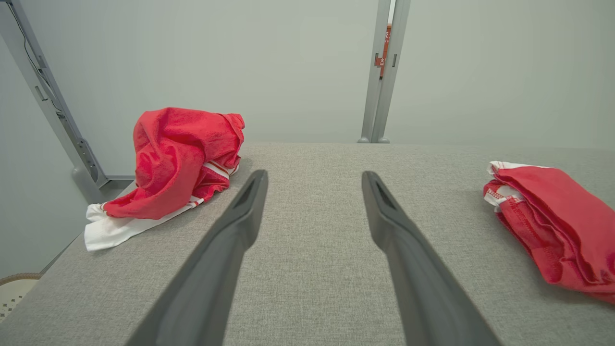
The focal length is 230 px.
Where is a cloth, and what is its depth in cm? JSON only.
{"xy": [558, 219], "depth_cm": 21.5}
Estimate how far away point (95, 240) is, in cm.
25.4
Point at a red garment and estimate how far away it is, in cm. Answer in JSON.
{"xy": [184, 138], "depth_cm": 29.2}
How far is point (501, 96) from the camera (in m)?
0.70
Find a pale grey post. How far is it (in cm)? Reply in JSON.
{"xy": [363, 133], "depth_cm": 78.0}
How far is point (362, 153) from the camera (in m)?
0.43
